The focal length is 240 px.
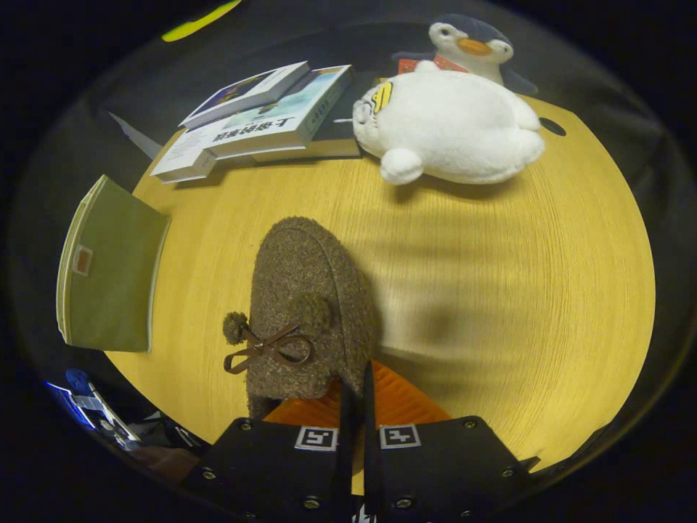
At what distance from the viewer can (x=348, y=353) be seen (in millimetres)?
114

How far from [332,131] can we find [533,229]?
271 millimetres

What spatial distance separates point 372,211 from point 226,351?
258mm

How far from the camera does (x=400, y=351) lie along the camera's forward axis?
0.670 feet

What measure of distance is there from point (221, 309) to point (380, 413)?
256 mm

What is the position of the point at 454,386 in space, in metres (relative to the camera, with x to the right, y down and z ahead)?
(0.100, 0.135, 0.180)

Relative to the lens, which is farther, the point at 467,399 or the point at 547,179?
the point at 547,179

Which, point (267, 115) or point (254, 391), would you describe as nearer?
point (254, 391)

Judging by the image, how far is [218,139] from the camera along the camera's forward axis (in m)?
0.269

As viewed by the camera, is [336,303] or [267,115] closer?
[336,303]

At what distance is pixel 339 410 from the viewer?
0.084m

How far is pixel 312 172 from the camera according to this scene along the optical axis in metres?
0.296

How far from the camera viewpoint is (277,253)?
154 mm

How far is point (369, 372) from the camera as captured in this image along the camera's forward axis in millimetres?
114

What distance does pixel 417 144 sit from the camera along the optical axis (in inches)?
6.93

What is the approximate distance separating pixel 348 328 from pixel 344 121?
28.0 centimetres

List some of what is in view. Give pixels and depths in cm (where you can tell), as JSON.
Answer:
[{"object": "white plush toy", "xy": [450, 127], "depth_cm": 15.3}, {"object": "penguin plush", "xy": [475, 45]}, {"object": "wooden table", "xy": [526, 305], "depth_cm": 18.5}, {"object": "brown bow", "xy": [265, 349], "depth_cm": 11.7}, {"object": "green book", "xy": [112, 269]}, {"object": "brown shoe", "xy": [308, 305], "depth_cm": 12.0}]

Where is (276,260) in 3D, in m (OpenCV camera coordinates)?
(-0.047, -0.001, 0.151)
